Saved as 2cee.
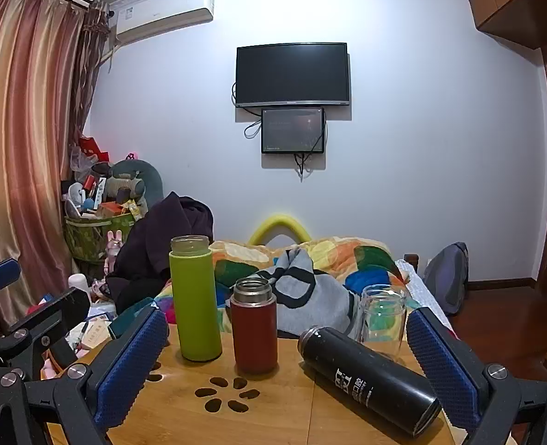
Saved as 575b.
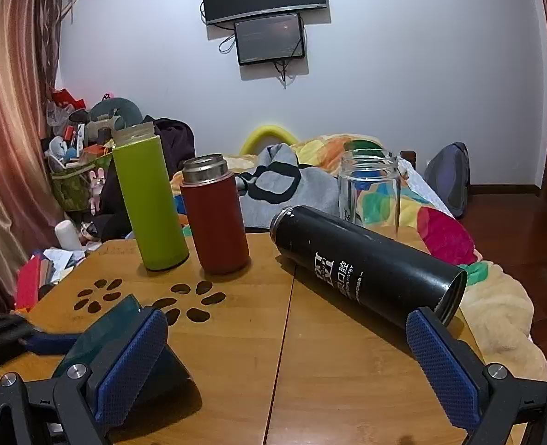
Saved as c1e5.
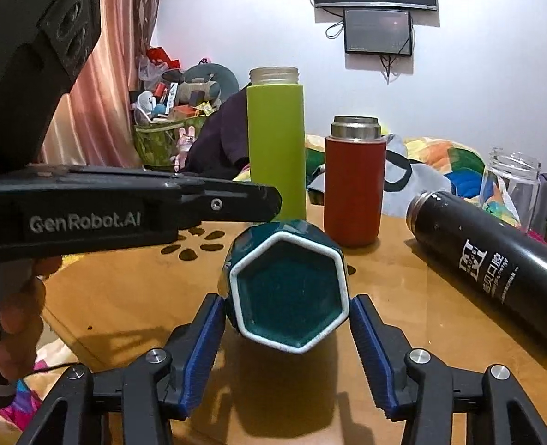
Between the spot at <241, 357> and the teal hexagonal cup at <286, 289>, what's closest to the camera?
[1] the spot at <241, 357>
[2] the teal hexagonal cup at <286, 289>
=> [2] the teal hexagonal cup at <286, 289>
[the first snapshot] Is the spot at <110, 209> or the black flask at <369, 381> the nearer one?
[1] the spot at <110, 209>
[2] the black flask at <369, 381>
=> [2] the black flask at <369, 381>
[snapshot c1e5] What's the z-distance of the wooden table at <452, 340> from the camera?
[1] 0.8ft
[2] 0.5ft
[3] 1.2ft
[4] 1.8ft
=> [2] 0.5ft
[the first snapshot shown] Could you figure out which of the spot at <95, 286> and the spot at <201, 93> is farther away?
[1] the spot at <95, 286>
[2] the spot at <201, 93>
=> [2] the spot at <201, 93>
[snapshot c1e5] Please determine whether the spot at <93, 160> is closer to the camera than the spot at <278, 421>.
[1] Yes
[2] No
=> [2] No
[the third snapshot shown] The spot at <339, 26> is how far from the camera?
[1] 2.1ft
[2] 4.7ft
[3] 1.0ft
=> [2] 4.7ft
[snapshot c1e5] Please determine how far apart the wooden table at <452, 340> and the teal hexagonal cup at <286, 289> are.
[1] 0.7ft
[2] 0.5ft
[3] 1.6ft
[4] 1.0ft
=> [2] 0.5ft
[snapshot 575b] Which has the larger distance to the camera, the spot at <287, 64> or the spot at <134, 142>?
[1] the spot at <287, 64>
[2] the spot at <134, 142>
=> [1] the spot at <287, 64>
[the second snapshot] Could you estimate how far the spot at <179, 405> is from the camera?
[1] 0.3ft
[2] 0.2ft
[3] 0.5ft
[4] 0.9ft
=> [3] 0.5ft
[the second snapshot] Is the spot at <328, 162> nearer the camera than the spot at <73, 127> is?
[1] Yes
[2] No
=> [1] Yes
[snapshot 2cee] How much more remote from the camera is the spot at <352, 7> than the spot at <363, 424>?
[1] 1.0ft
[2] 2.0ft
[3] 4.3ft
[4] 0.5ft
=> [3] 4.3ft
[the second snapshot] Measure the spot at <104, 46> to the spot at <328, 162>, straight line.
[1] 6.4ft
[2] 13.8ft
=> [1] 6.4ft
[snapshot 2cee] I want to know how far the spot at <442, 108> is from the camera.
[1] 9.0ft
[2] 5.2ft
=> [2] 5.2ft
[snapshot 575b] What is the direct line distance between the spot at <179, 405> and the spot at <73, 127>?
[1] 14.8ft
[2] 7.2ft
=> [2] 7.2ft
